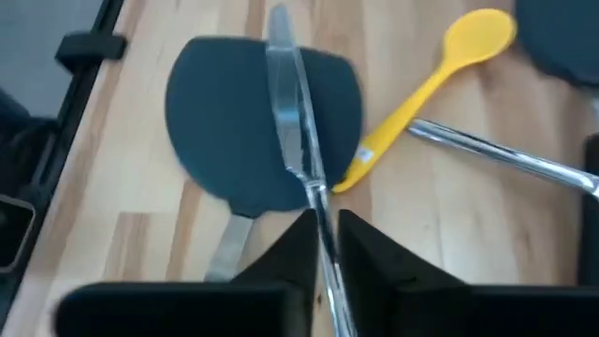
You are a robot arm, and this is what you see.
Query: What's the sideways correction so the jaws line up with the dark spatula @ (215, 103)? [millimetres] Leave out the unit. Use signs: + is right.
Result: -63
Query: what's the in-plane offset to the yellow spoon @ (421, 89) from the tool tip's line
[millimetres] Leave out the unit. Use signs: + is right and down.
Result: +78, -33
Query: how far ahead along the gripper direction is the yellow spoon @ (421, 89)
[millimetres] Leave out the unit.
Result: 134
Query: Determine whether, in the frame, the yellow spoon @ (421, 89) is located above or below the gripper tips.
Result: above
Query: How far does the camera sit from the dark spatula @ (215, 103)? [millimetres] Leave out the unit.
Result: 191
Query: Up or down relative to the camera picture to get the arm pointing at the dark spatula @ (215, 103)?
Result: up
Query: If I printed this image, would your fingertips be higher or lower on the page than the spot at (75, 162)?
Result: lower
